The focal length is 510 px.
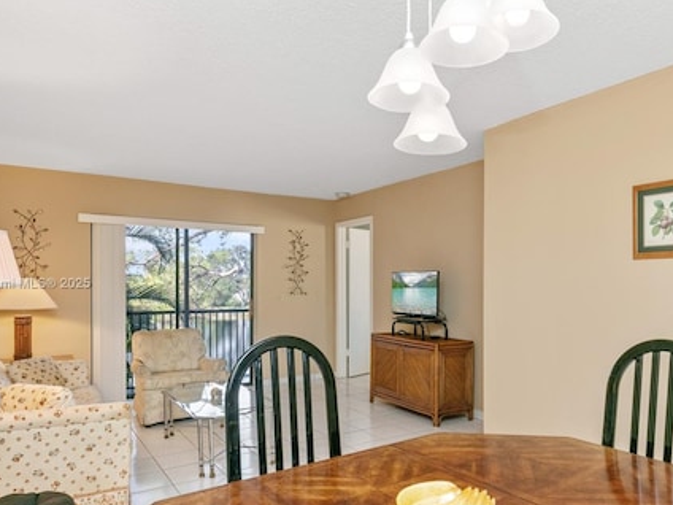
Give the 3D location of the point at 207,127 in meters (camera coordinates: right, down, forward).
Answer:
(-0.93, -0.90, 3.95)

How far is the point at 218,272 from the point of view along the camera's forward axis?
272 inches

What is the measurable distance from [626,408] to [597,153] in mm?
1521

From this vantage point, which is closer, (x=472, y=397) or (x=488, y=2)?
(x=488, y=2)

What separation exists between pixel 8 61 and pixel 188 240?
3.94 metres

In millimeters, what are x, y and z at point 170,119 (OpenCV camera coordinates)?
(-1137, -915, 3801)

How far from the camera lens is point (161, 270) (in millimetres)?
6699

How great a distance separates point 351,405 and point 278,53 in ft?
12.7

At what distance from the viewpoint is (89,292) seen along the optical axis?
18.1 ft

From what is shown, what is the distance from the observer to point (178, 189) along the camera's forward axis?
609 cm

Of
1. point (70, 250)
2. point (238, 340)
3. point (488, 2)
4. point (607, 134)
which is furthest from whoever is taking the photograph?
point (238, 340)

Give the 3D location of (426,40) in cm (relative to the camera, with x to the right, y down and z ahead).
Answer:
(22, -52, 127)

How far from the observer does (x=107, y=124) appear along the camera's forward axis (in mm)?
3960

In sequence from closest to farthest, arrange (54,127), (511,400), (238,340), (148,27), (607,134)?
(148,27) < (607,134) < (511,400) < (54,127) < (238,340)

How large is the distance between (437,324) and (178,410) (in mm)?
2653

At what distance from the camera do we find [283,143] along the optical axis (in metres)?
4.32

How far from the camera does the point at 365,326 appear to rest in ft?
23.6

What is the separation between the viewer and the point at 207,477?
3.48 m

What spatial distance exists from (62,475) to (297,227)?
4420 millimetres

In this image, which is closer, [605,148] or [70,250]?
[605,148]

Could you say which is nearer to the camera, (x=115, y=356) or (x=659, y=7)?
(x=659, y=7)

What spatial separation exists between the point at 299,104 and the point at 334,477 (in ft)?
8.24

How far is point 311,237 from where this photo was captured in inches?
271
